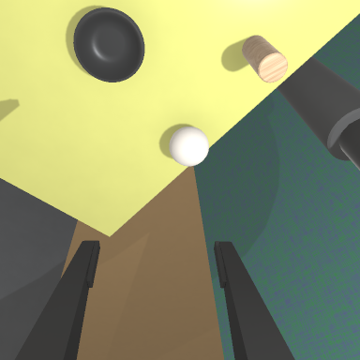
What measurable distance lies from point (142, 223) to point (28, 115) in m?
1.414

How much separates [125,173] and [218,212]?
17.88 inches

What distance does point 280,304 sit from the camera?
59.7 centimetres

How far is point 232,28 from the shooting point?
37.8cm

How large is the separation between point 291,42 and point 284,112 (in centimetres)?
54.8

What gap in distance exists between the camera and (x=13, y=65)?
1.267 ft

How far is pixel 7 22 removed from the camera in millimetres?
357

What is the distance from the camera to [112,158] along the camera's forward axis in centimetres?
48.0

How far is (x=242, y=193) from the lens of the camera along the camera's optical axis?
86.0 centimetres

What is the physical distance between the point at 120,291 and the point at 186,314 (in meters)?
0.589

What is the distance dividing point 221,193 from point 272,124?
0.836 feet

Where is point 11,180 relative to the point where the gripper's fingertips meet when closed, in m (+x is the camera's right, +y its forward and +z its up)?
(-0.268, 0.368, 0.026)

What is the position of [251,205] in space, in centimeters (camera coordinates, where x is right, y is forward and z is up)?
(18.4, 80.5, -6.7)

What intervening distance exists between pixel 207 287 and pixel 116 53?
6.806ft

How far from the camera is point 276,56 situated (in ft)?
1.054

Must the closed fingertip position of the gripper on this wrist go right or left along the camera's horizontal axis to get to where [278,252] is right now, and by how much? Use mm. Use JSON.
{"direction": "right", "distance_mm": 217}

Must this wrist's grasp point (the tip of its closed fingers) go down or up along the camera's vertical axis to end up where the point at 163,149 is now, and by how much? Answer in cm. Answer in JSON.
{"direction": "up", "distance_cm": 7.4}

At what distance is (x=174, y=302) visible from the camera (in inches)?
91.28

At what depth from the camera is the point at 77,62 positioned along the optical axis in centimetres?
38.9

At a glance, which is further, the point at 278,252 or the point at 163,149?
the point at 278,252

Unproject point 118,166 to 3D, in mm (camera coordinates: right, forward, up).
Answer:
(-99, 490, 22)

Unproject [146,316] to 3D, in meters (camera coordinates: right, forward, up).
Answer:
(-0.263, 2.422, -1.076)
